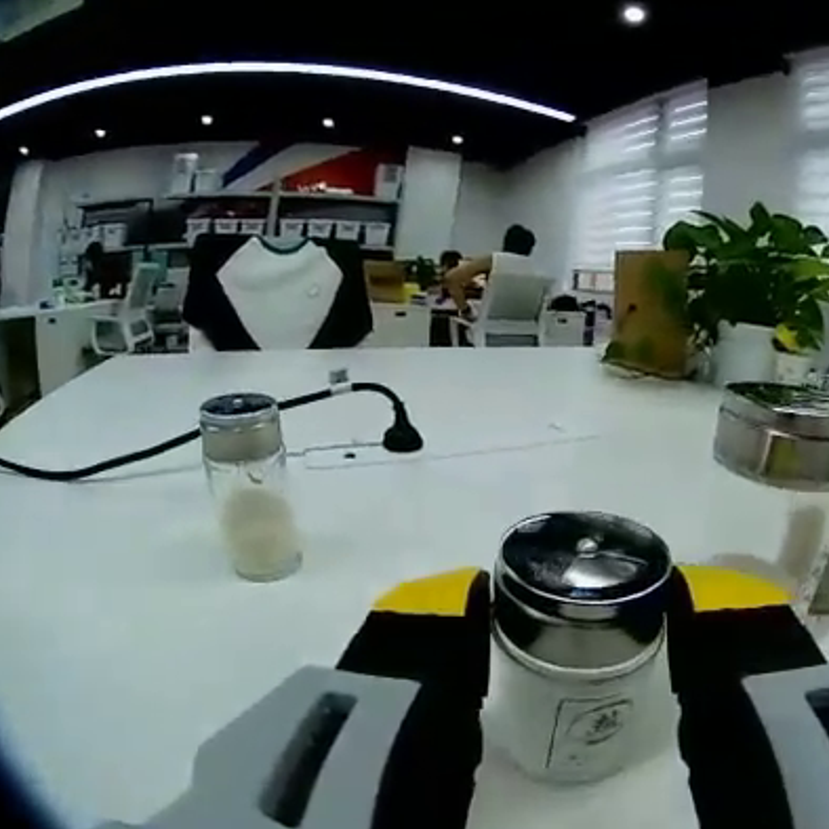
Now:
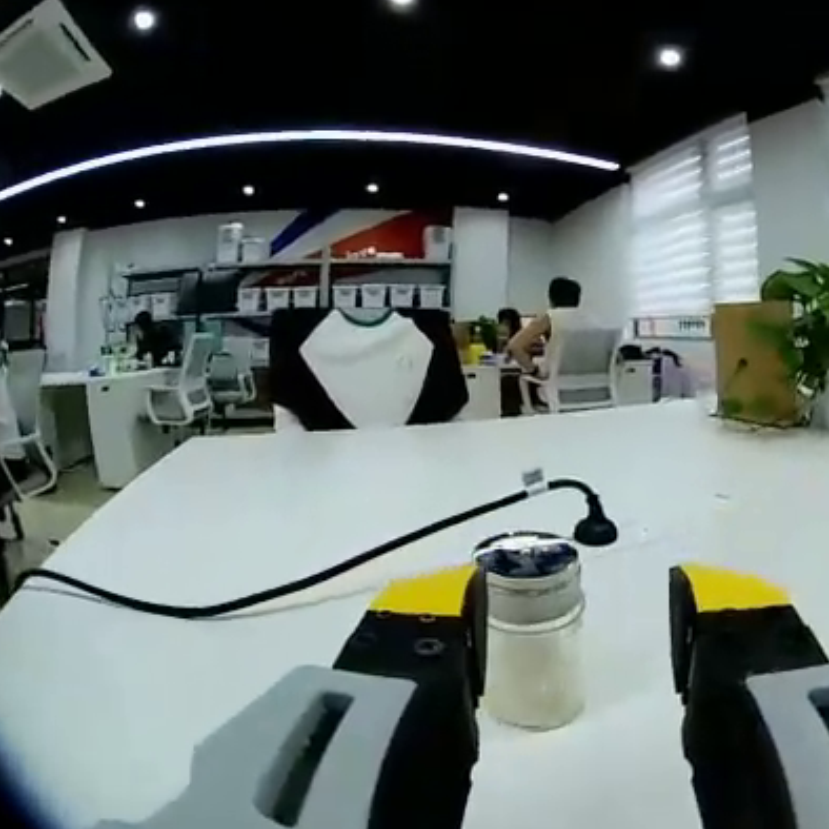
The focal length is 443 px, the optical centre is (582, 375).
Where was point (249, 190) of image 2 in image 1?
[207, 120]
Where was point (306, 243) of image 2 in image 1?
[258, 175]
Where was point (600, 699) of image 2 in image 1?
[317, 564]
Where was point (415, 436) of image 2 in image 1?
[309, 358]
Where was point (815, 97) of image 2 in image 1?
[780, 71]
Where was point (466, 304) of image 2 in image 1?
[410, 244]
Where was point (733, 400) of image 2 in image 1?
[617, 345]
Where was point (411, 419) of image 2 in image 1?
[312, 344]
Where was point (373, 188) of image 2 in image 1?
[329, 123]
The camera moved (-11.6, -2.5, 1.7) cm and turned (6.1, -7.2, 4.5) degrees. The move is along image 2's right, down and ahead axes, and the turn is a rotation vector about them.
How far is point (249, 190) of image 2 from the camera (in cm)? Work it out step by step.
Same point in image 1: (207, 120)
Lens distortion: too large to triangulate
Estimated depth ≈ 353.2 cm
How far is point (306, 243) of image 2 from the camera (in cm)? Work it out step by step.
Same point in image 1: (258, 175)
Lens distortion: too large to triangulate
Estimated depth ≈ 416.3 cm
